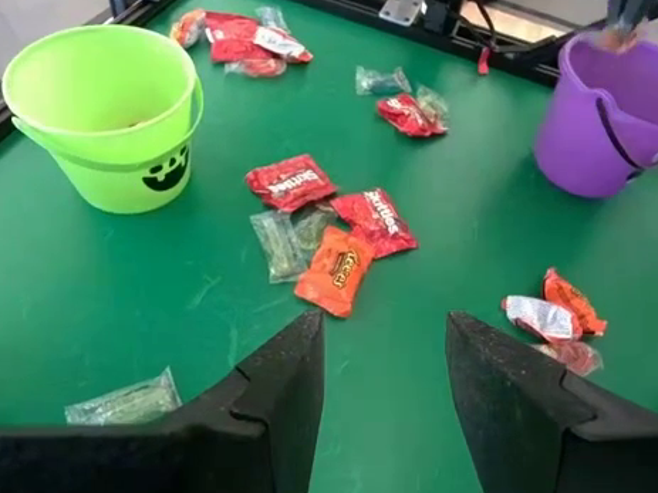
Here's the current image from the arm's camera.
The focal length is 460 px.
nearer the camera? pixel (371, 185) or pixel (444, 461)
Format: JSON
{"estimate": "pixel (444, 461)"}
nearer the camera? pixel (228, 91) or pixel (411, 391)
Format: JSON
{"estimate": "pixel (411, 391)"}
nearer the camera? pixel (125, 120) or pixel (309, 330)
Format: JSON
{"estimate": "pixel (309, 330)"}
How much is the distance from pixel (411, 391) to pixel (228, 91) (inches)? Format: JSON
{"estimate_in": 16.2}
In the actual world, pixel (444, 461) is how far from pixel (309, 330) (inches)? Format: JSON
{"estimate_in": 12.4}
Find the depth of pixel (499, 129). Answer in inches. Format: JSON
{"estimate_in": 23.2}
I'd like to know the distance between pixel (371, 185) and pixel (125, 120). Answer in inches. Format: JSON
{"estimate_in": 10.6}
